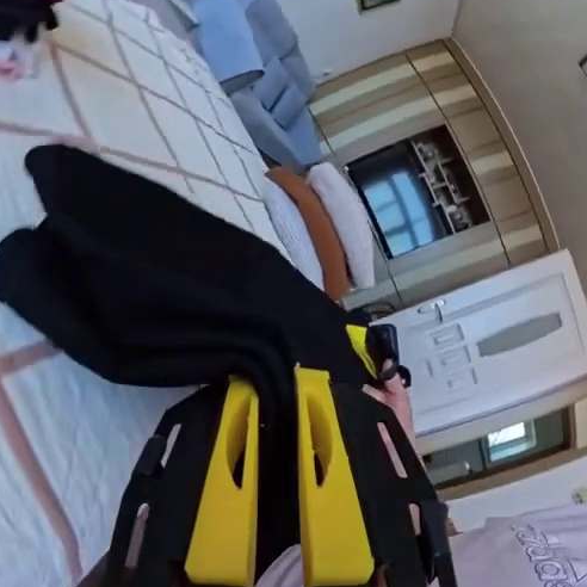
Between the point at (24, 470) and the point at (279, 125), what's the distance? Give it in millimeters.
3686 mm.
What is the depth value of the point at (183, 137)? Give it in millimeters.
558 mm.
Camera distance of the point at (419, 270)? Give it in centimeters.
385.3 cm.
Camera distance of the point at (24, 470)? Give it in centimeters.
13.1 cm.
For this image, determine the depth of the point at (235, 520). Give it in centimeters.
6.1 cm.
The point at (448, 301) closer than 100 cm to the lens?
Nope.
